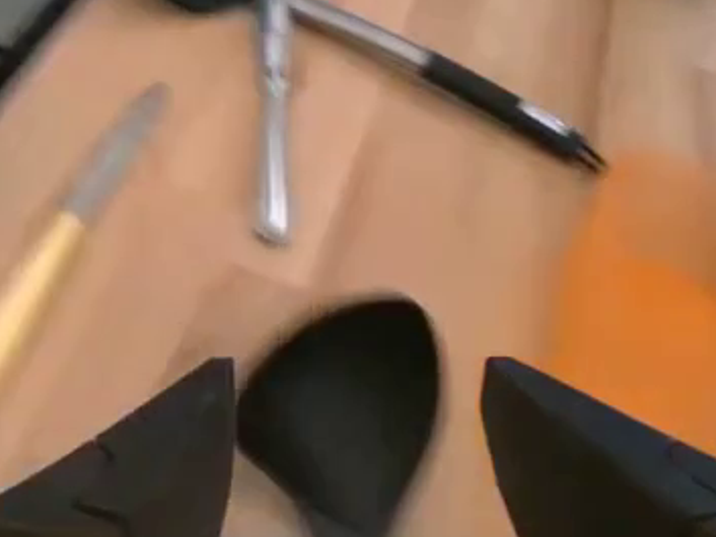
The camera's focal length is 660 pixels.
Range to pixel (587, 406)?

~8.8 cm

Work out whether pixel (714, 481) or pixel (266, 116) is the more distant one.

pixel (266, 116)

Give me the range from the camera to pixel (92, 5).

~39.7 cm

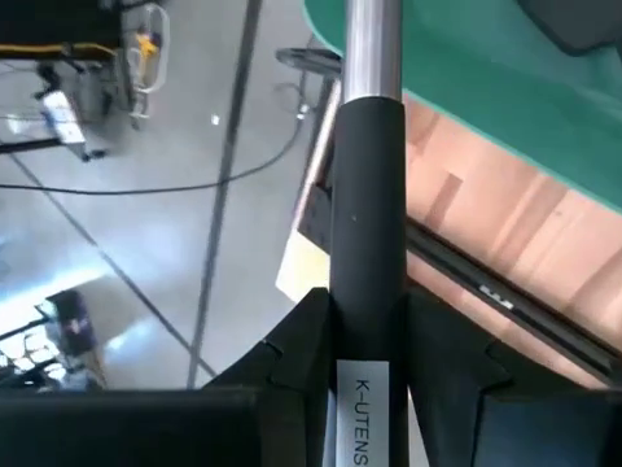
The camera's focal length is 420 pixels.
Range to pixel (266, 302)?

~192.4 cm

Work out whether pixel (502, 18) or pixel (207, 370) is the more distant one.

pixel (207, 370)

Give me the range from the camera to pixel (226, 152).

~177.1 cm

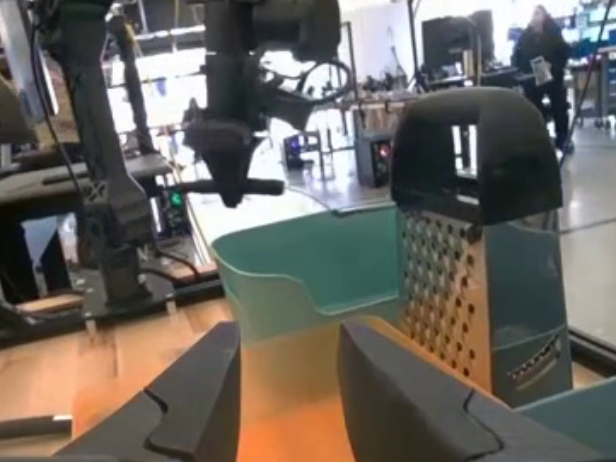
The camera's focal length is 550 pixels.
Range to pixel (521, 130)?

~32.3 cm

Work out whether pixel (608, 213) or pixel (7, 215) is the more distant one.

pixel (608, 213)

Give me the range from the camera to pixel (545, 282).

~34.2 cm

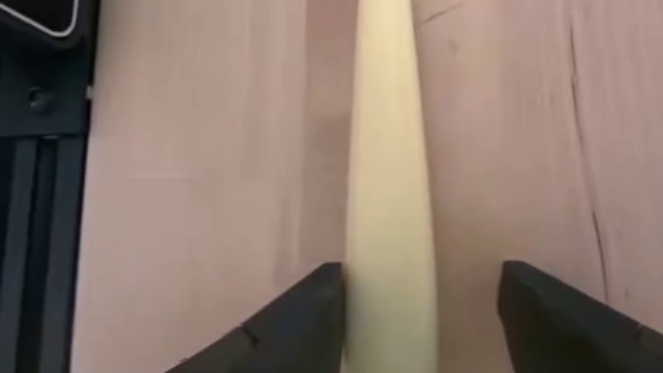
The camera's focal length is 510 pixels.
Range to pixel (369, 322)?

~8.5 cm

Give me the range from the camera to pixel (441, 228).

~8.8 cm

